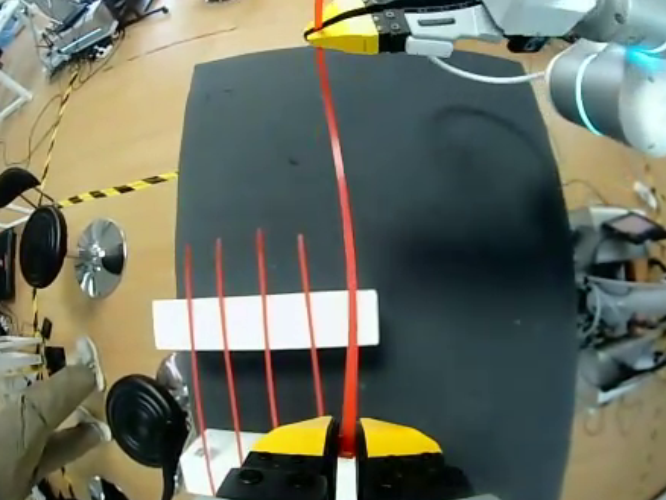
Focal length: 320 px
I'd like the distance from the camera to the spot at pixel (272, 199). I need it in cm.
About 48.8 centimeters
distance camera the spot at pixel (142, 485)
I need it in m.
About 1.108 meters
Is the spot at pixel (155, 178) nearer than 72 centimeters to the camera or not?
Nope
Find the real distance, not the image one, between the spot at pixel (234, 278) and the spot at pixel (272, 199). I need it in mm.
About 133 millimeters
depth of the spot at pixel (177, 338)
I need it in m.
About 0.352 meters
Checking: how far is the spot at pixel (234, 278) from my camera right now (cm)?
About 47.0 centimeters
